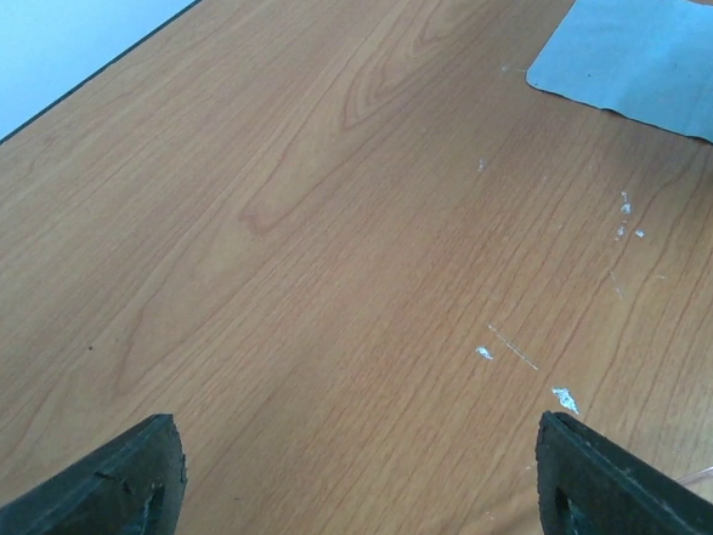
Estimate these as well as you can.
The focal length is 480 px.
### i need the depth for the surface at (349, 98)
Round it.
around 32 cm

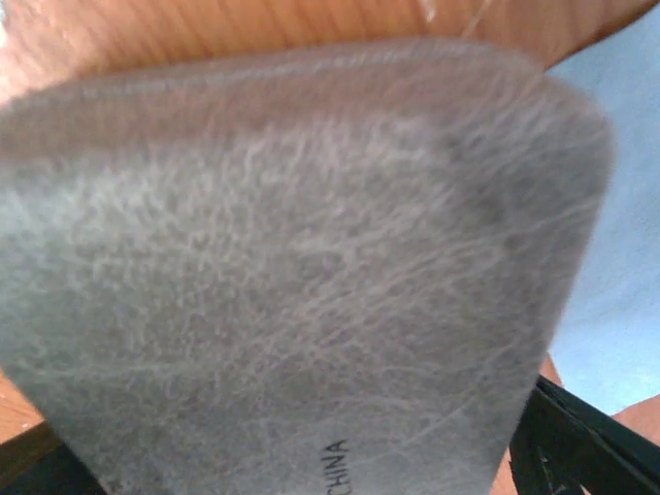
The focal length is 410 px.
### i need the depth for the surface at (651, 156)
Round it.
around 8 cm

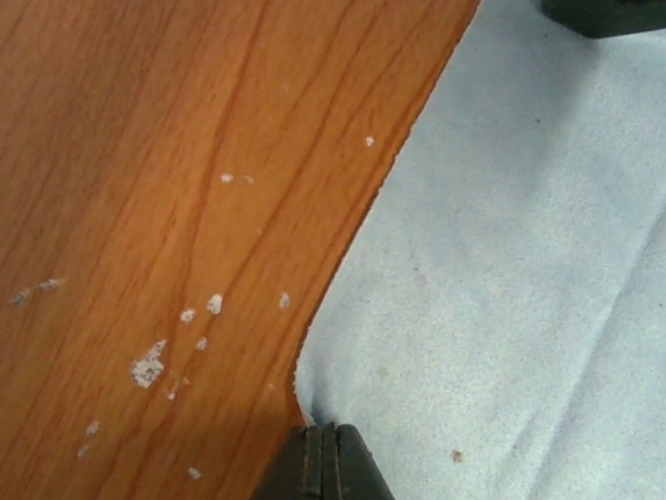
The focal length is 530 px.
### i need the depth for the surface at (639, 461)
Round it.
around 10 cm

